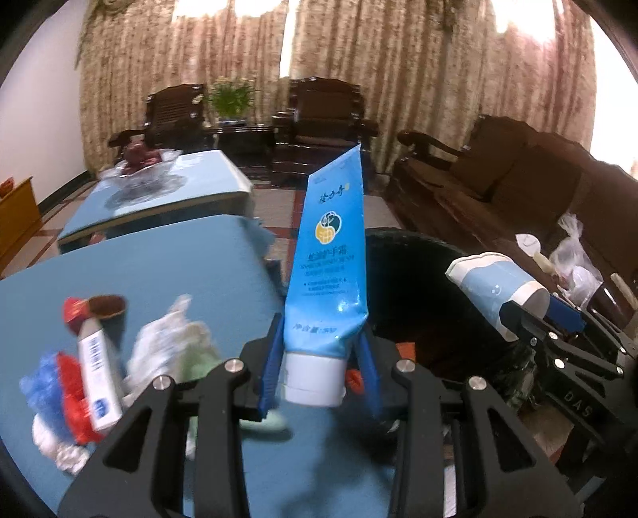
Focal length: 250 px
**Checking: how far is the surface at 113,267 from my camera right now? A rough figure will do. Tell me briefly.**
Maybe 1 ft.

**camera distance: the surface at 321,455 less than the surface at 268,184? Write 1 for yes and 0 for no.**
1

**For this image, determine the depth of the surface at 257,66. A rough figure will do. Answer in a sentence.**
It's roughly 6 ft from the lens.

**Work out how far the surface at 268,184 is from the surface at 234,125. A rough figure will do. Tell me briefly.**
Looks like 2 ft.

